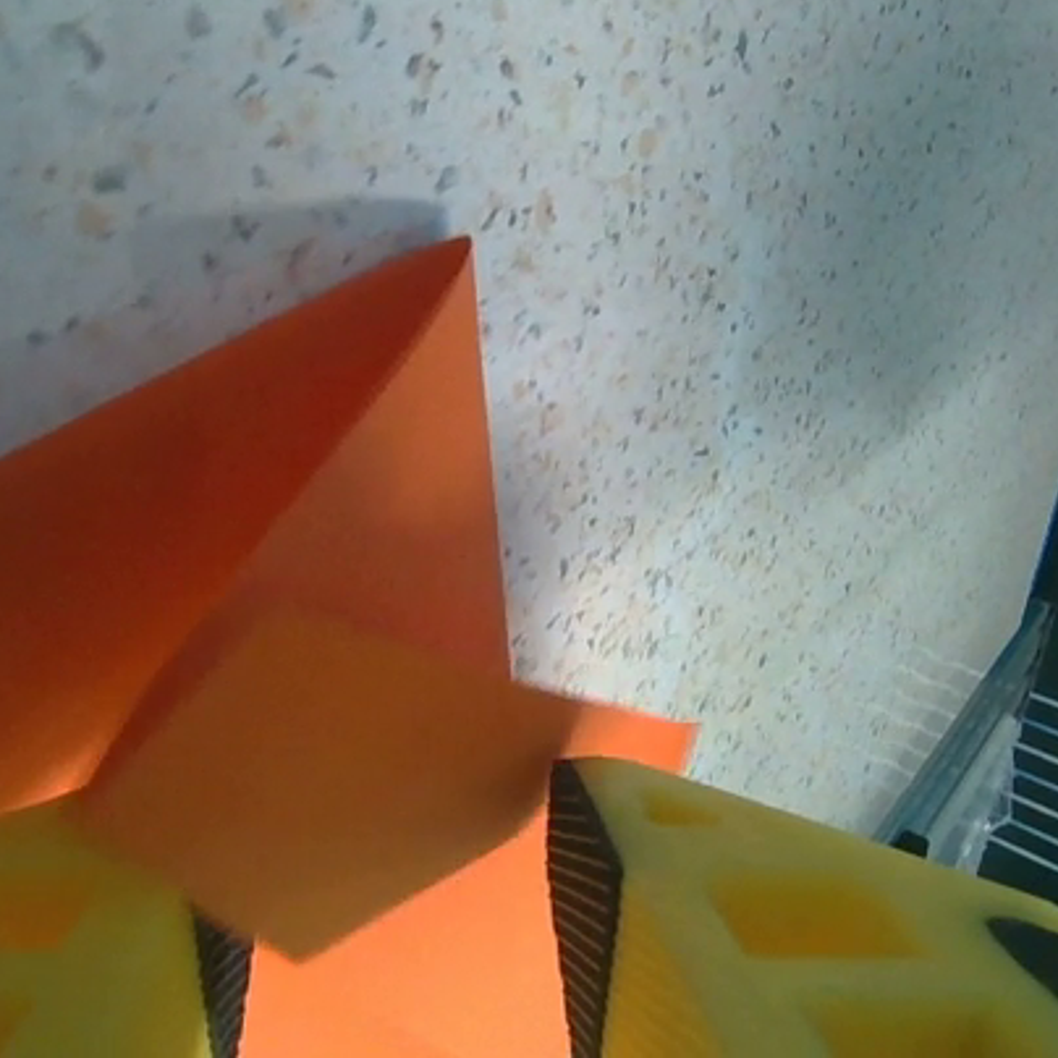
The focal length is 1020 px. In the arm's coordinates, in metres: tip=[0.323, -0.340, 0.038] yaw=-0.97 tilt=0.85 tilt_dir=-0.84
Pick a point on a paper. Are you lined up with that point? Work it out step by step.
Paper: at (318, 797)
Spot straight below the gripper: (406, 802)
Error right in the image ≈ -0.013 m
Error up in the image ≈ 0.010 m
Image right, in the arm's axes = (cos(yaw), sin(yaw)) = (cos(-0.97), sin(-0.97)) = (0.565, -0.825)
Image up, in the arm's axes = (-sin(yaw), cos(yaw)) = (0.825, 0.565)
Move = error right × image right + error up × image up = -0.013 × (0.565, -0.825) + 0.010 × (0.825, 0.565) = (0.001, 0.016) m
New position = tip + move = (0.323, -0.340) + (0.001, 0.016) = (0.324, -0.324) m
Distance to move = √(0.001² + 0.016²) = 0.016 m
Lined up (within 0.02 m)? 0.016 < 0.02, so yes
